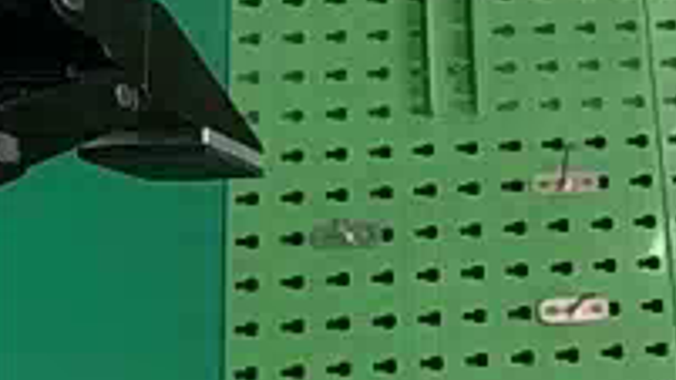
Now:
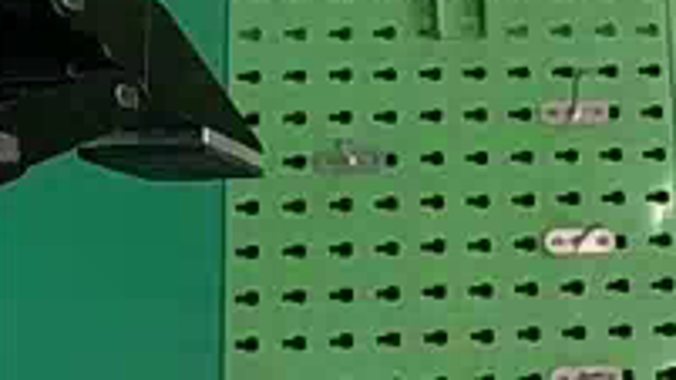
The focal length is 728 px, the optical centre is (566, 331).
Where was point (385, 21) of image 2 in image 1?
[379, 101]
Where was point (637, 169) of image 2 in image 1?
[628, 237]
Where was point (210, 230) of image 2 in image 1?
[210, 301]
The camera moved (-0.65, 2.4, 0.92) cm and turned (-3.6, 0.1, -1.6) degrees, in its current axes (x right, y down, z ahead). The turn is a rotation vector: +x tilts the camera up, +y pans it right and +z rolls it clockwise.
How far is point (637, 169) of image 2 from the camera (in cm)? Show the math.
Match in image 1: (628, 237)
Lens distortion: small
Without the rotation = (628, 237) rotated by (3.6, -0.1, 1.6) degrees = (631, 192)
Disparity in y = 192 − 169 = 23 px
Pixels from centre = 192 − 331 = -139 px
Depth = (focal length × move down − pixels from centre × move ahead) / disparity = (728 × 2.4 − (-139) × 0.92) / 23 = (1747.2 − (-127.88)) / 23 = 1875.08 / 23 = 81.5 cm
